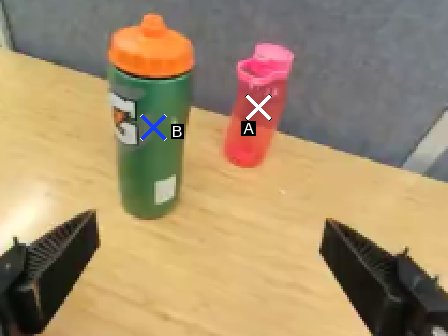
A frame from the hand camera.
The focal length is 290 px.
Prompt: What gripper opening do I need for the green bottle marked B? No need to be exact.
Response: About 7 centimetres

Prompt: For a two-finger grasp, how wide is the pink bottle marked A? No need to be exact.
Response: About 6 centimetres

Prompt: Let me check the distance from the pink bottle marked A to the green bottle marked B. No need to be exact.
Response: About 16 centimetres

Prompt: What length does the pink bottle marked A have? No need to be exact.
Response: About 18 centimetres

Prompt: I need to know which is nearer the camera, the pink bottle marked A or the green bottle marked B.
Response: The green bottle

